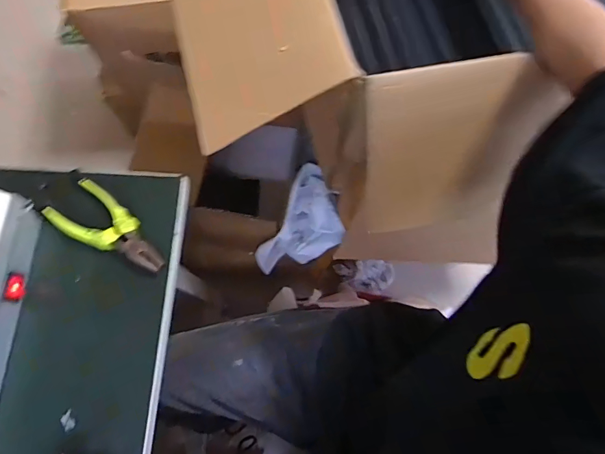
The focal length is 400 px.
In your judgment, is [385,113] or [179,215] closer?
[385,113]

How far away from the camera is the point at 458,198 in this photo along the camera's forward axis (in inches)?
19.13

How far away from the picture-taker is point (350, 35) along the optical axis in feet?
1.579

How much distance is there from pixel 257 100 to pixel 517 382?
0.370m

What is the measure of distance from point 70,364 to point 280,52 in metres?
0.401

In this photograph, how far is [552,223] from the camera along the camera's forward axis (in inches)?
9.59

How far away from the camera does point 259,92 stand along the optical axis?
1.403ft

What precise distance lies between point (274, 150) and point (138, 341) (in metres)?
0.542

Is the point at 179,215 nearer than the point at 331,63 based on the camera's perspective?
No

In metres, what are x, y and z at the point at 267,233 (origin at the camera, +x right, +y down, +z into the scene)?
(-0.066, 0.013, 0.749)

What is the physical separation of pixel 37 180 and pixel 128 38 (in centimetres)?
47.8

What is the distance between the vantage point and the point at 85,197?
18.13 inches

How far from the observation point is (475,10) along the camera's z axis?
510 mm

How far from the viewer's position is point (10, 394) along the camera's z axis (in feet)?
1.364

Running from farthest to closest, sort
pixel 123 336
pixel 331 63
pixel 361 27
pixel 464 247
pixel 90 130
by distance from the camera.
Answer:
pixel 90 130
pixel 464 247
pixel 361 27
pixel 123 336
pixel 331 63

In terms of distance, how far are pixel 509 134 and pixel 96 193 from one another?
19.05 inches

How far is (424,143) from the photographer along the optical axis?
435mm

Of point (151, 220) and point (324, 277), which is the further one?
point (324, 277)

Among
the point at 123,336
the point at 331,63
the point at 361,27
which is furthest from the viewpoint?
the point at 361,27

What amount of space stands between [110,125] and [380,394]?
1.454 meters

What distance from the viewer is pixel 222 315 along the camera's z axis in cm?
110.8

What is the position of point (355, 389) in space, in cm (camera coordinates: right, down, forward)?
(6.3, 19.4, 48.2)

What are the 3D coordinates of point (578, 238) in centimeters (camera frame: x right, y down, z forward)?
(15.3, 0.7, 22.4)
